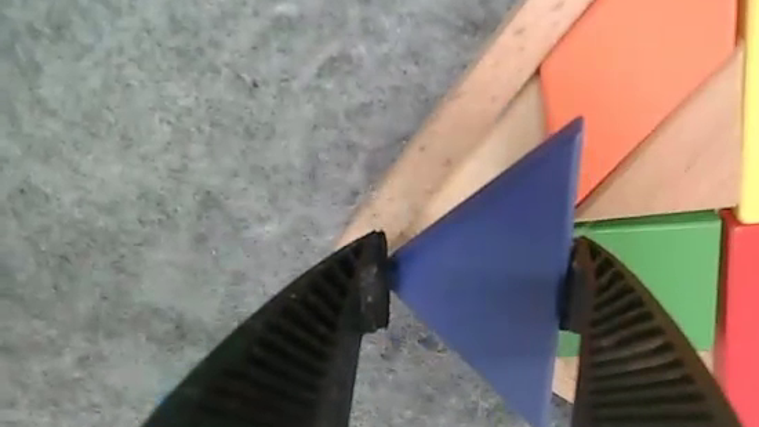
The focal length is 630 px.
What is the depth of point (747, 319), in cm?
14.3
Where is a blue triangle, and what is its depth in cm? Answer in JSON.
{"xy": [497, 275], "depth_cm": 11.7}
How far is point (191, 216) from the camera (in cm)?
15.5
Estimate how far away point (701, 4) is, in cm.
11.4
